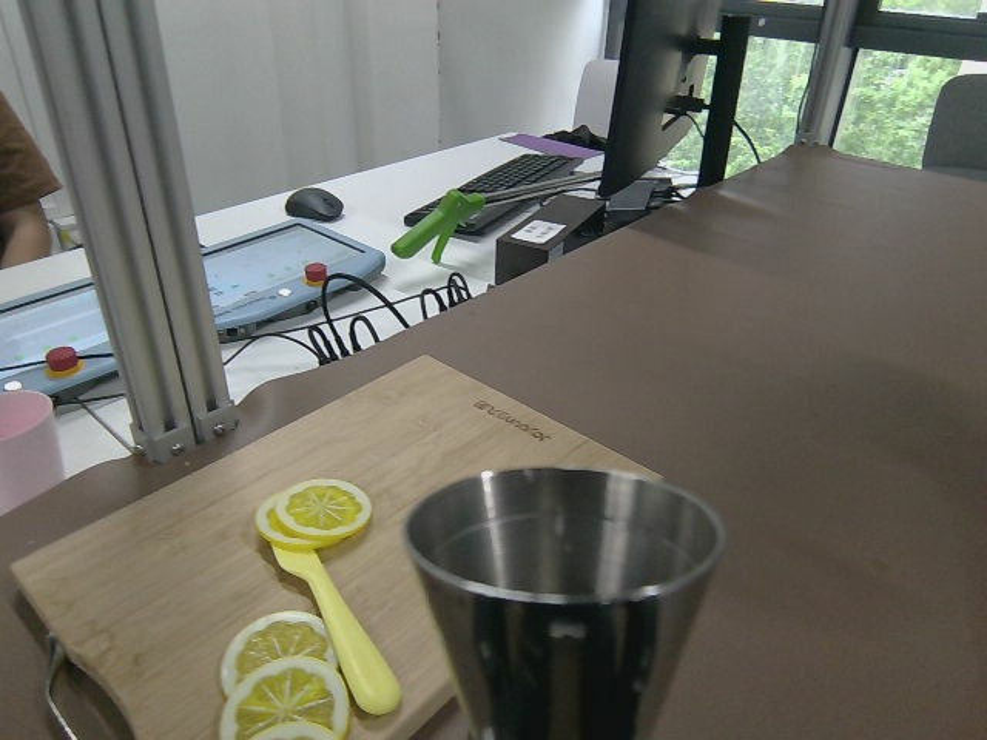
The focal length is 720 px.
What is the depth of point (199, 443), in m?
0.523
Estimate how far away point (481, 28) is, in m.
2.339
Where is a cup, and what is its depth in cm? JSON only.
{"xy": [571, 648], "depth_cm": 17.3}
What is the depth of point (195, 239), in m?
0.463
